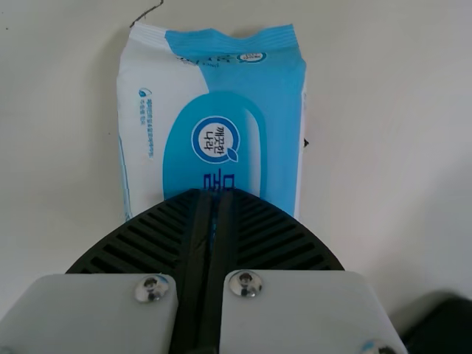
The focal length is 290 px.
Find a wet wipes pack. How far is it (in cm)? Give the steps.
Pixel: (210, 101)
Edge pixels: (119, 120), (303, 120)
Apparent size = 303 - 119 = 184 px
True size ~ 7.6 cm
Distance = focal length * true size / apparent size = 290 * 7.6 / 184 = 12.0 cm
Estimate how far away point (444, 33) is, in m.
0.159
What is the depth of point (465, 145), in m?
0.172
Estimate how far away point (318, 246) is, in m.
0.087
